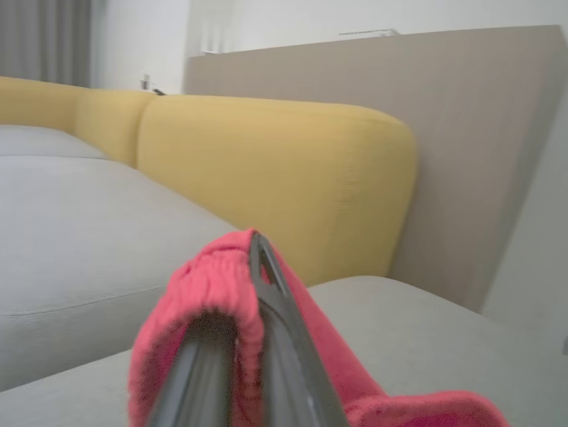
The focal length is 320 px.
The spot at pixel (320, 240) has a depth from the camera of 715 millimetres.
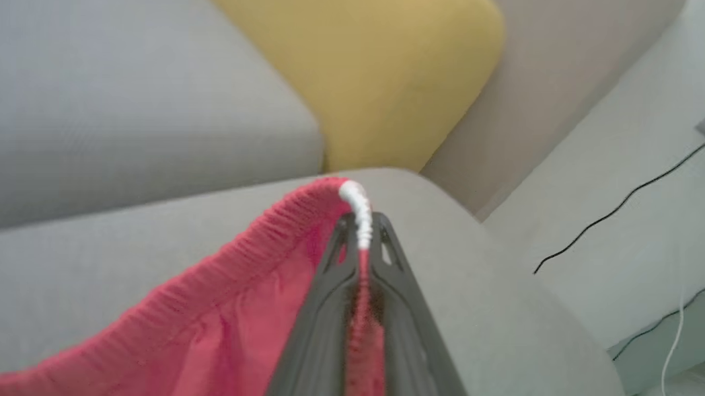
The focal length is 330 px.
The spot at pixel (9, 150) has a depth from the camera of 324 millimetres.
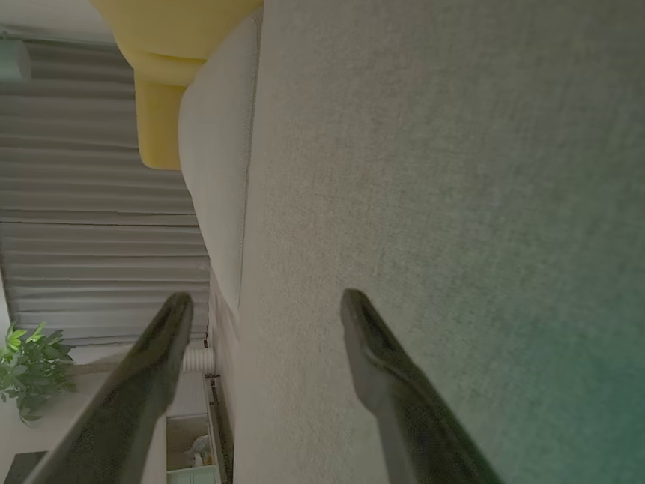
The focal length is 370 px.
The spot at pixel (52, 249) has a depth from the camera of 3260 millimetres.
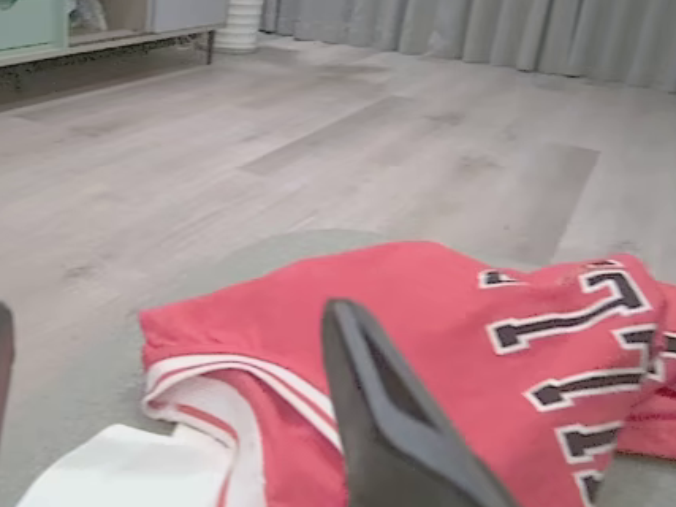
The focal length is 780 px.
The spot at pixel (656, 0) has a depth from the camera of 3546 millimetres.
